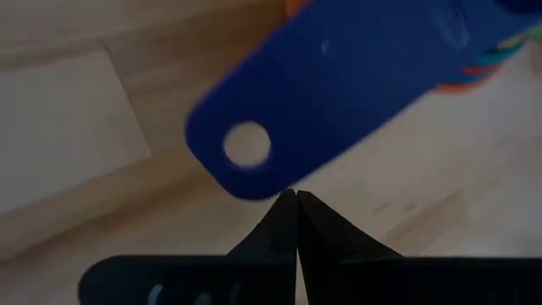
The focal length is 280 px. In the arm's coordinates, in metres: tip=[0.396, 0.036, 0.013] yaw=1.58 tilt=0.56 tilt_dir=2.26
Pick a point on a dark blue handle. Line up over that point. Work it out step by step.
Dark blue handle: at (253, 184)
Going straight down, the gripper lands at: (275, 195)
Gap right in the picture ≈ -0.032 m
Gap up in the picture ≈ 0.012 m
Picture right, in the arm's axes = (cos(yaw), sin(yaw)) = (cos(1.58), sin(1.58)) = (-0.009, 1.000)
Picture up, in the arm's axes = (-sin(yaw), cos(yaw)) = (-1.000, -0.009)
Move = gap right × picture right + gap up × picture up = -0.032 × (-0.009, 1.000) + 0.012 × (-1.000, -0.009) = (-0.012, -0.032) m
Goal = tip + move = (0.396, 0.036) + (-0.012, -0.032) = (0.384, 0.004) m
Distance to move = √((-0.012)² + (-0.032)²) = 0.034 m
Lined up already (within 0.02 m)? 0.034 ≥ 0.02, so no
